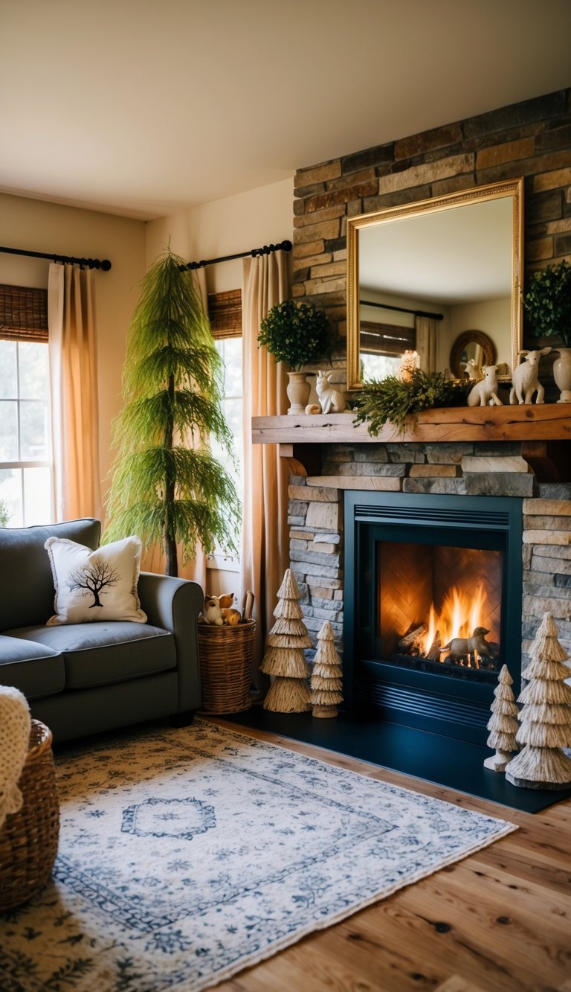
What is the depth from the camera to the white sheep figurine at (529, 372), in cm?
342.0
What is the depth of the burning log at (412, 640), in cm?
426.2
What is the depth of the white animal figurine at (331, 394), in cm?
414.8
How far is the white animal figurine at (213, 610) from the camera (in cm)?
430.1
